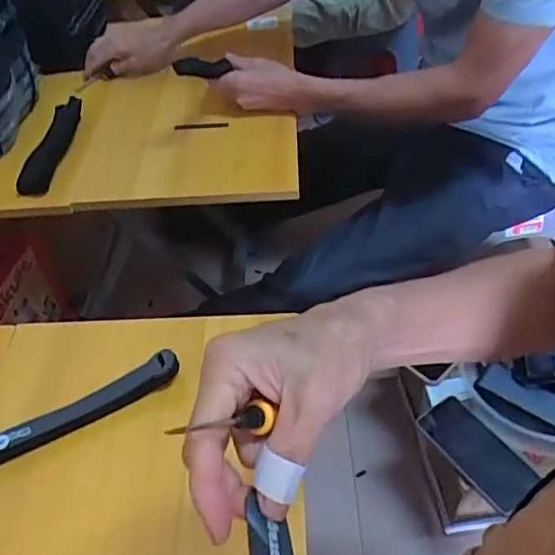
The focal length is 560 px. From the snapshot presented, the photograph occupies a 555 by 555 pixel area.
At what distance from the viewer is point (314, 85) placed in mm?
777

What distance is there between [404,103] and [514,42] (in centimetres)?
14.4

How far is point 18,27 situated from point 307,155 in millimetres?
560

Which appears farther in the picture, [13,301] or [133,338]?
[13,301]

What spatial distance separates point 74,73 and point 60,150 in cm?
24.4

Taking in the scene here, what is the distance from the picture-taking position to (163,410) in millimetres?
522

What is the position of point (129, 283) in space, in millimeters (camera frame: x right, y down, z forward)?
(-308, 12, 1155)

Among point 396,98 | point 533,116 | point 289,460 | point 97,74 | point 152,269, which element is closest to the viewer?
point 289,460

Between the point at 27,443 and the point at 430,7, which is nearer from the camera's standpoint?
the point at 27,443

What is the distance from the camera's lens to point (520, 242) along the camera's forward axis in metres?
1.000

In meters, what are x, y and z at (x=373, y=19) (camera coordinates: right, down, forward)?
(0.253, -0.684, 1.478)

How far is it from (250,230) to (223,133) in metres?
0.446

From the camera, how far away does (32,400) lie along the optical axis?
554 mm

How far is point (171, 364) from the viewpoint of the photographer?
50.4cm

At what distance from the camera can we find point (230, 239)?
4.143 feet

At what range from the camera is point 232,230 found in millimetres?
1247

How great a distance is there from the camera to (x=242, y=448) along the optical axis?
0.272 metres

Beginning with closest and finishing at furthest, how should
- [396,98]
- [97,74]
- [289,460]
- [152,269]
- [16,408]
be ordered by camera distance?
[289,460]
[16,408]
[396,98]
[97,74]
[152,269]

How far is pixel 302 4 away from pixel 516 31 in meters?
0.698

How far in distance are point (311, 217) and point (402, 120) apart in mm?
480

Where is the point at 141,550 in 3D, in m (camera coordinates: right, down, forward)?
(-0.100, 0.202, 0.419)

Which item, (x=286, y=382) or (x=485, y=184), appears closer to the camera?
(x=286, y=382)

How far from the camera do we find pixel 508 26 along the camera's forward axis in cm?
67.1
